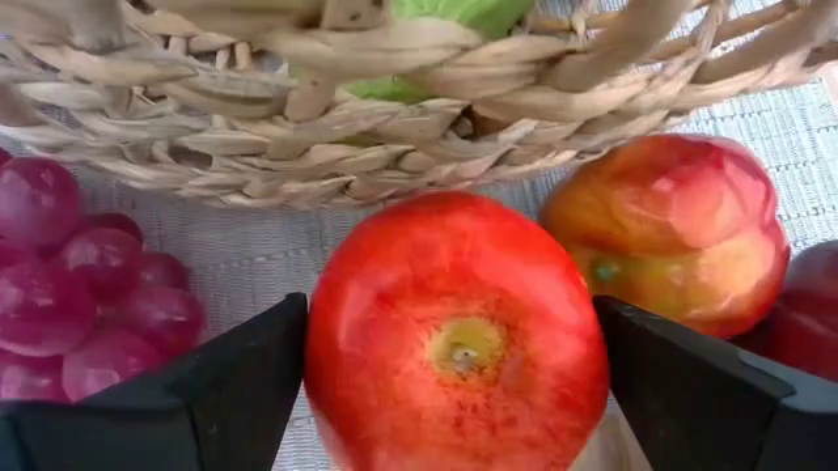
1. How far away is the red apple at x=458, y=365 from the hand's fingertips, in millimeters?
26 mm
